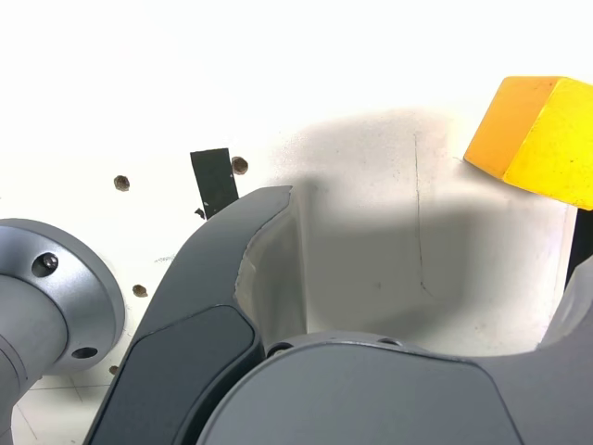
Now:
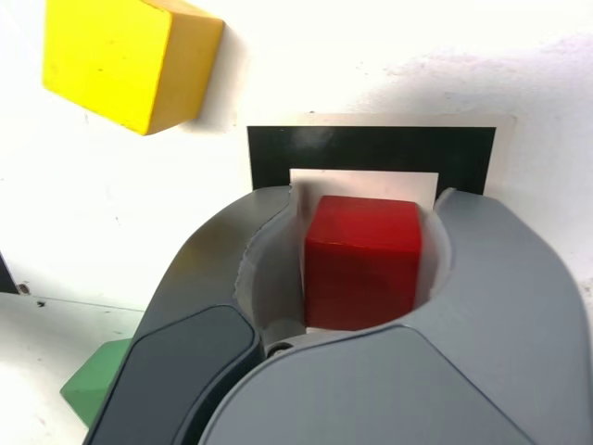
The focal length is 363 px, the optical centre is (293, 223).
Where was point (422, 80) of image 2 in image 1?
out of view
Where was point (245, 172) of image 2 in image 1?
[569, 225]
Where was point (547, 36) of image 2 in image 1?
out of view
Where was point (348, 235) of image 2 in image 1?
out of view
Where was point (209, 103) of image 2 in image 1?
hidden
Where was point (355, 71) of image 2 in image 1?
out of view
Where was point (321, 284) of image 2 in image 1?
out of view
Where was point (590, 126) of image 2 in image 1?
out of view
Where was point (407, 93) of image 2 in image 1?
out of view
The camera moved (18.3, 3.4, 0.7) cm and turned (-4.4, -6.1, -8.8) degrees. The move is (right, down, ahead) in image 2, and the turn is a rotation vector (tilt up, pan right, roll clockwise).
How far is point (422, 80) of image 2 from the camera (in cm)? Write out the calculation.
In image 1: out of view, so can't triangulate
Estimated depth ≈ 13.2 cm
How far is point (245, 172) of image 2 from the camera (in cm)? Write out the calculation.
In image 1: (569, 225)
Lens distortion: small
Corrected for the turn = (569, 225) rotated by (4.4, 6.1, 8.8) degrees = (633, 245)
Shift in x = 633 - 245 = 388 px
Pixels from centre = 633 - 293 = 340 px
Depth = (focal length * move right - pixels from centre * move ahead) / shift = (363 * 18.3 - 340 * 0.7) / 388 = (6642.9 - 238) / 388 = 6404.9 / 388 = 16.5 cm
